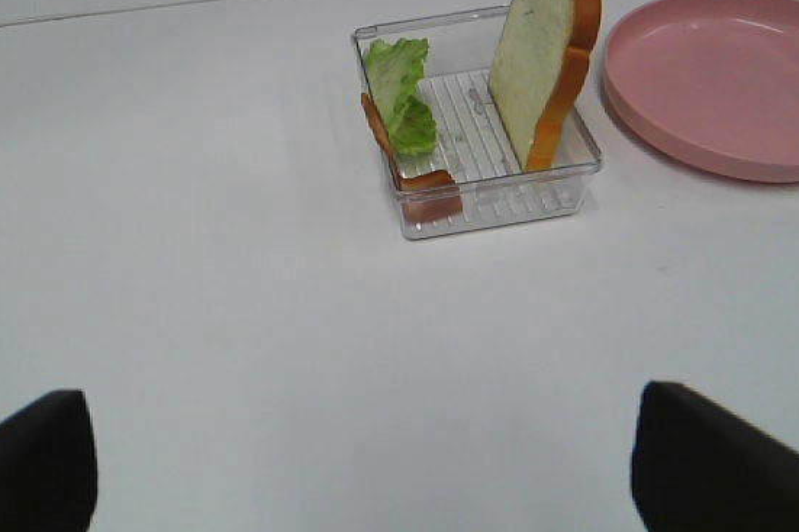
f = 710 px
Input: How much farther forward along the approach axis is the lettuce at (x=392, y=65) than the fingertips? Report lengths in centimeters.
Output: About 42.8 cm along the axis.
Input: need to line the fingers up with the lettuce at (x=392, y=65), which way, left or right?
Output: I'd say right.
